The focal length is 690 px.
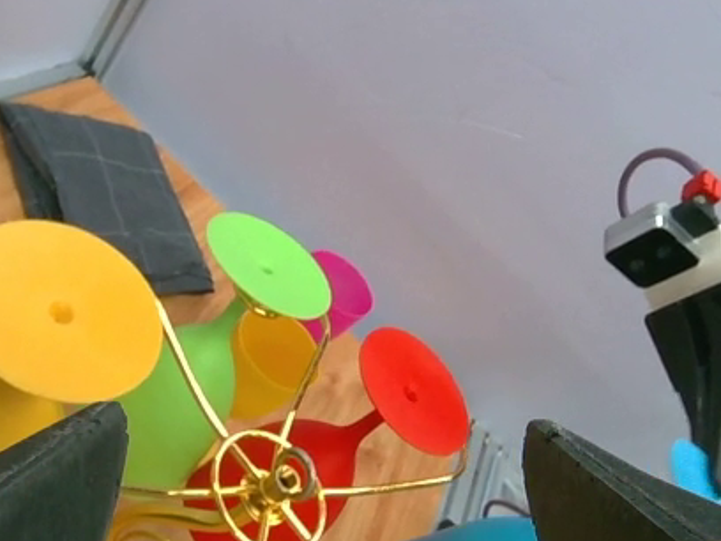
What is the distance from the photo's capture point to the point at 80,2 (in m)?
0.842

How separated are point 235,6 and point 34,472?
2.846 ft

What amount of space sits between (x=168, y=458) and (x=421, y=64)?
60.5 centimetres

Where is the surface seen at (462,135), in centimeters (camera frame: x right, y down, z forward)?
(12.2, -16.2, 86.5)

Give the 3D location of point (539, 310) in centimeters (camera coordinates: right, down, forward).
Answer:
(23.6, 5.4, 92.6)

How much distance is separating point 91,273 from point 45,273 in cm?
1.7

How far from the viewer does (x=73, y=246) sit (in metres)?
0.255

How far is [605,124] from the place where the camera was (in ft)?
2.663

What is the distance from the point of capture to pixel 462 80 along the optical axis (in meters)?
0.839

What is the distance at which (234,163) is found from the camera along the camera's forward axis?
972 mm

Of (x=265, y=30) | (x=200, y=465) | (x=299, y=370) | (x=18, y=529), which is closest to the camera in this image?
(x=18, y=529)

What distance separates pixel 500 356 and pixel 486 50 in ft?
1.323

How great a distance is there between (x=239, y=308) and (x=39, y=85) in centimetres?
64.2

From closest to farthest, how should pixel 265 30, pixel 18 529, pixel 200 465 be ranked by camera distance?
pixel 18 529 < pixel 200 465 < pixel 265 30

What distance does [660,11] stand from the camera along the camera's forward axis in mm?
752

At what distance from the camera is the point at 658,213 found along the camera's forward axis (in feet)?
1.346

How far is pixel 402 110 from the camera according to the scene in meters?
0.875

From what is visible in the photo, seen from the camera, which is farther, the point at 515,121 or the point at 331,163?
the point at 331,163

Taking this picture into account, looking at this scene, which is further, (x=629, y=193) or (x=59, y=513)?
(x=629, y=193)

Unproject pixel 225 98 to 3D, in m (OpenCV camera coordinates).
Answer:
(-0.182, -0.229, 0.937)

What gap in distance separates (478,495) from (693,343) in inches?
23.41

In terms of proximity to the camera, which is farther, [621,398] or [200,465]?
[621,398]

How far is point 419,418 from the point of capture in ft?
1.139
